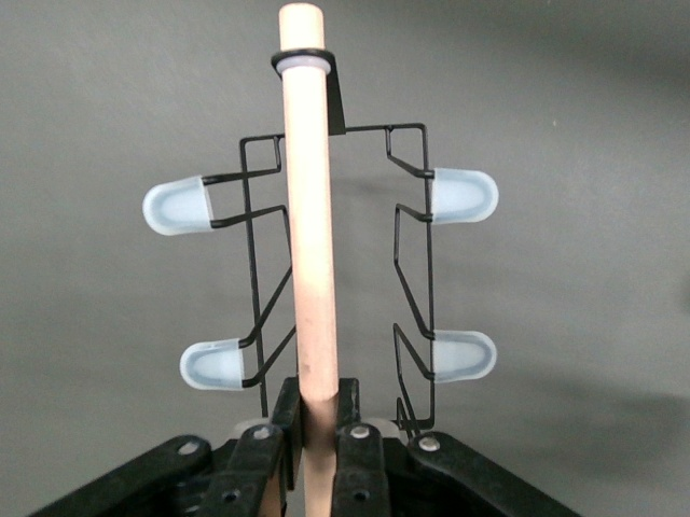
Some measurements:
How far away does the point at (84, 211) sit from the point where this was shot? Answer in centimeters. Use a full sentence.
The point at (84, 211) has a depth from the camera of 40.9 centimeters.
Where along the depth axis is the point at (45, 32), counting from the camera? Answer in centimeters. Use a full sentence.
Looking through the camera, the point at (45, 32) is about 38.4 centimeters away.
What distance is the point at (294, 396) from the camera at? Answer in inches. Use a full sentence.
The depth of the point at (294, 396) is 5.7 inches.
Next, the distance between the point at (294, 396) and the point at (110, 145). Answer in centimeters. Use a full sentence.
Taking depth into account, the point at (294, 396) and the point at (110, 145) are 36.8 centimeters apart.
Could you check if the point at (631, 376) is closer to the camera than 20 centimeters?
nope
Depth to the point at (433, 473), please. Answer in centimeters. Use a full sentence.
The range from the camera to the point at (433, 473) is 10.2 centimeters.
